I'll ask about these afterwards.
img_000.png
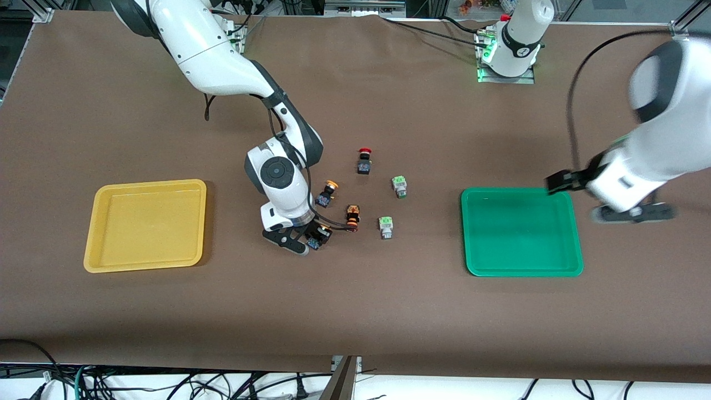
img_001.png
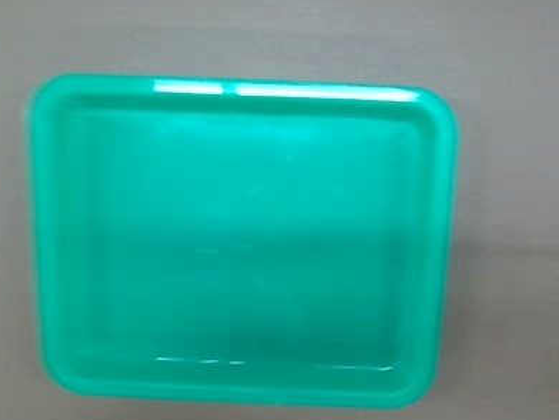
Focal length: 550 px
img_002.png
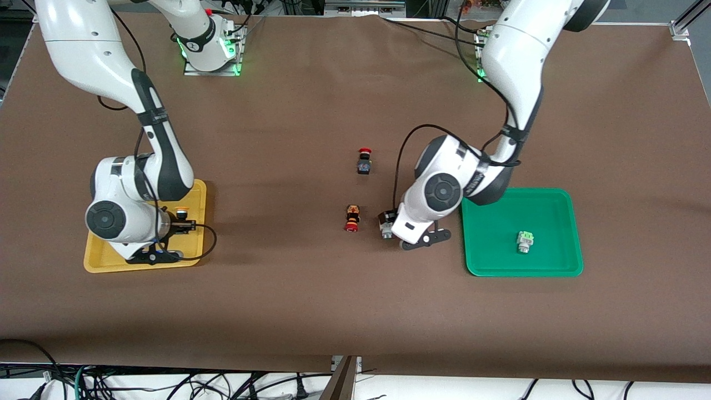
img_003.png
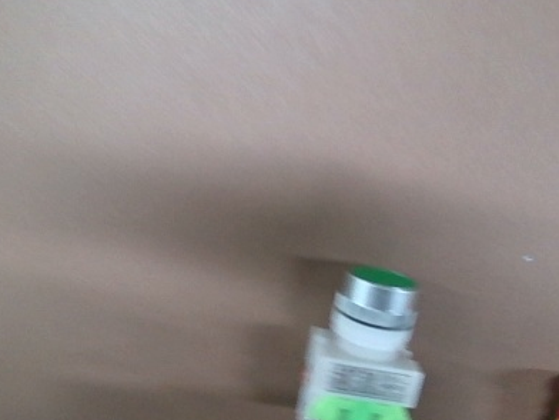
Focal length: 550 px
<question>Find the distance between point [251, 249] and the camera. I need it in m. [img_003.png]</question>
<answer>0.209</answer>
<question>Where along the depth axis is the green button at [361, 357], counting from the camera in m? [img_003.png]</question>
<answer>0.195</answer>
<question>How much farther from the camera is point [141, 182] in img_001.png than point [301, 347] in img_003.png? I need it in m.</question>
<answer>0.254</answer>
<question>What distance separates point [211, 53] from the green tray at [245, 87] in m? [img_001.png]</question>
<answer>0.046</answer>
